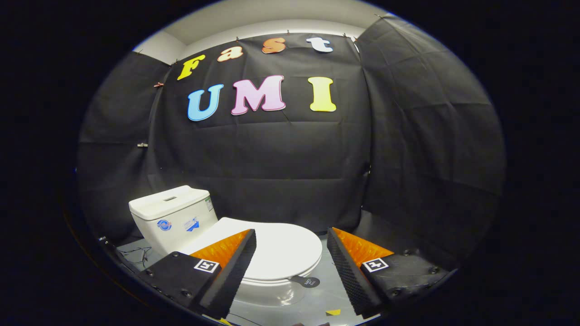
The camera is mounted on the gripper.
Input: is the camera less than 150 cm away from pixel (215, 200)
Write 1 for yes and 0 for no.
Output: 1
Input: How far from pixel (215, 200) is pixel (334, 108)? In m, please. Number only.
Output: 1.152
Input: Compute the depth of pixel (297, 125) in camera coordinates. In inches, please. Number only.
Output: 35.4
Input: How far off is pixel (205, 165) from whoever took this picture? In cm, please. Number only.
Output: 94.7
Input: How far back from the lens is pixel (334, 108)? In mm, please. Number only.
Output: 880
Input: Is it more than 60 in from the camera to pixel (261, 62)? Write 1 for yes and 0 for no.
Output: 0
